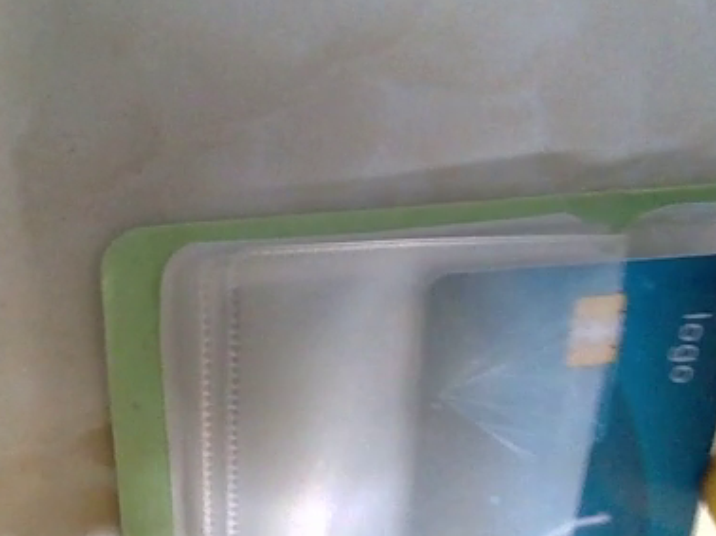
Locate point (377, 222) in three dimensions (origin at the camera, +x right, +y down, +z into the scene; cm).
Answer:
(0.3, -0.6, 10.3)

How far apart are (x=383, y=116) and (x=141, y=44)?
3.2 cm

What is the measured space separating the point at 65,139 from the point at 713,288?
0.098m

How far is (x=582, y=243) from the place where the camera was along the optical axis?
115 millimetres

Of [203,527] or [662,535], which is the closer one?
[203,527]

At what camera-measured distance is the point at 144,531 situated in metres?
0.100

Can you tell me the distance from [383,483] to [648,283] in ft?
0.167

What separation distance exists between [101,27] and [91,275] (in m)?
0.028

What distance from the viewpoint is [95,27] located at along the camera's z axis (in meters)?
0.080

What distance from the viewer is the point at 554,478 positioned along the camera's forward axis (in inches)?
4.73

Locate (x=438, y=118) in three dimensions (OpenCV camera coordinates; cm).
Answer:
(1.1, -2.0, 10.3)

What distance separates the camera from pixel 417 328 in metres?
0.107

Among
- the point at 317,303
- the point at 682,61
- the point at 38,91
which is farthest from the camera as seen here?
the point at 682,61

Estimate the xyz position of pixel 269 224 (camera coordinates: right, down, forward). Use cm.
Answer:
(-1.1, -0.5, 9.6)

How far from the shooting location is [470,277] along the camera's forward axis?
0.353ft

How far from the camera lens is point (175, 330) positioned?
9.4 centimetres

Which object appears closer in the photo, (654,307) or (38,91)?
(38,91)

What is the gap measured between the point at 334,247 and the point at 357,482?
0.036 meters

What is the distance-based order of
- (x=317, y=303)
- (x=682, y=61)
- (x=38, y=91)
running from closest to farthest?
(x=38, y=91)
(x=317, y=303)
(x=682, y=61)

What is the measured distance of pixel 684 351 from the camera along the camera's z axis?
12.1cm

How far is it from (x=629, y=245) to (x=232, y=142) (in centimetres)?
6.4

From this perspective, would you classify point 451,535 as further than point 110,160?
Yes

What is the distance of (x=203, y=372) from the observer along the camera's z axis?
0.097 meters
